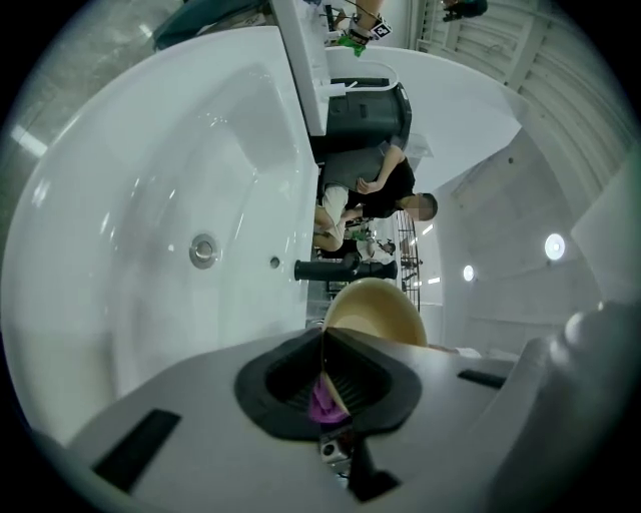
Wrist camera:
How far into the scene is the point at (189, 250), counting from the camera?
18.4 cm
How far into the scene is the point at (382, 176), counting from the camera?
76.2 cm
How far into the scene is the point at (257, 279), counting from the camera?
25.0 cm
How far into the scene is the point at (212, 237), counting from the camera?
22.0 cm
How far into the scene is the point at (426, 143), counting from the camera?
157.7 cm
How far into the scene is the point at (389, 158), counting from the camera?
71.6 cm
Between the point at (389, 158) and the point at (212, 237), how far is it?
89.2 cm
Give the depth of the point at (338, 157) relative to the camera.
92.2 cm
